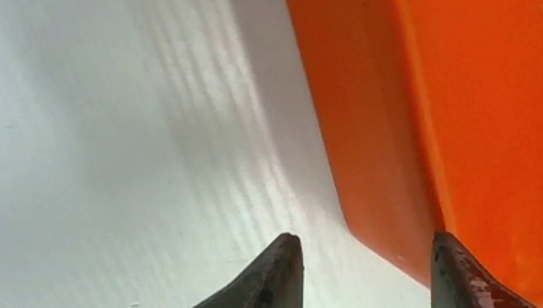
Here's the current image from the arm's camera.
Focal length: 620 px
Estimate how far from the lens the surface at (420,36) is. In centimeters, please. Maybe 13.1 centimeters.
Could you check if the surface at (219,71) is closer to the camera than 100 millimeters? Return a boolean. false
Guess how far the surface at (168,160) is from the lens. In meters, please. About 0.182 meters.
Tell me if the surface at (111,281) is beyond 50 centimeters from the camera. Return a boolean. false
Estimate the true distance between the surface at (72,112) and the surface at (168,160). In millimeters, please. That's roughly 28 millimeters.
